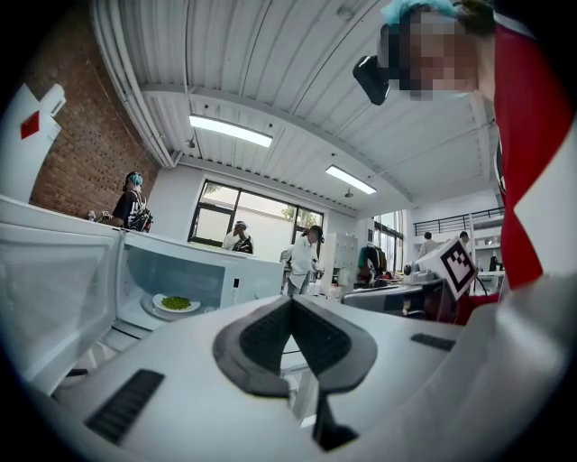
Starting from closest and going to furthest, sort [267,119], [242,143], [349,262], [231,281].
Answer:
1. [231,281]
2. [267,119]
3. [242,143]
4. [349,262]

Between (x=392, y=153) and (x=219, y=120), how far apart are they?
8.494 feet

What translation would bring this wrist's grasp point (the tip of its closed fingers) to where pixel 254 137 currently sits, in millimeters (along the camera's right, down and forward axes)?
(-463, -1276, 1463)

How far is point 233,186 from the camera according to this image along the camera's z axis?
3.242 metres

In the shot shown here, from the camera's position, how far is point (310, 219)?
12.977 ft

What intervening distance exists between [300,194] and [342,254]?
1.922 meters

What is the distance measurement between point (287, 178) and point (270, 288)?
10.519ft

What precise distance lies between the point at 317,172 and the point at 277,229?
1.718 meters

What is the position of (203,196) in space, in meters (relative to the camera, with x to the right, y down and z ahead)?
(-2.071, -0.817, 2.930)

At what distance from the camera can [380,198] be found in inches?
125.09

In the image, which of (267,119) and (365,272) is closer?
(267,119)

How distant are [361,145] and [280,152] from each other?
1.401 metres

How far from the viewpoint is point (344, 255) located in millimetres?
3368

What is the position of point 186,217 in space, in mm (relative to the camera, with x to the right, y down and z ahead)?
(-2246, -266, 2562)

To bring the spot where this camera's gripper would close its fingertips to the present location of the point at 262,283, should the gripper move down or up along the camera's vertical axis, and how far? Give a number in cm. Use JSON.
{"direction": "down", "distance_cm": 7.2}

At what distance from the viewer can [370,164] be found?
6.709 ft

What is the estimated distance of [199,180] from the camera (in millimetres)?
2731

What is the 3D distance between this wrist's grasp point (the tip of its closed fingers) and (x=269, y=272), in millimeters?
215

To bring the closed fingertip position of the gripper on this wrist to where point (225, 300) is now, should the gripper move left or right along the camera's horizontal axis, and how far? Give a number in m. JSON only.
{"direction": "left", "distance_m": 0.154}

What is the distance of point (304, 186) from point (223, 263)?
11.242 feet

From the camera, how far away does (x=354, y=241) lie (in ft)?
11.786

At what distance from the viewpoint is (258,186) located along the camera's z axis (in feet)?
10.816

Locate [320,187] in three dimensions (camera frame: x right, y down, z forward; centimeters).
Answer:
(80.1, -109.8, 335.6)

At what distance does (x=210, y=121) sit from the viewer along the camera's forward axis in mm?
1297

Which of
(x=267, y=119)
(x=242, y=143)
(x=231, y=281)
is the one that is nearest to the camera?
(x=231, y=281)

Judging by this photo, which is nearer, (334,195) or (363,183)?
(363,183)
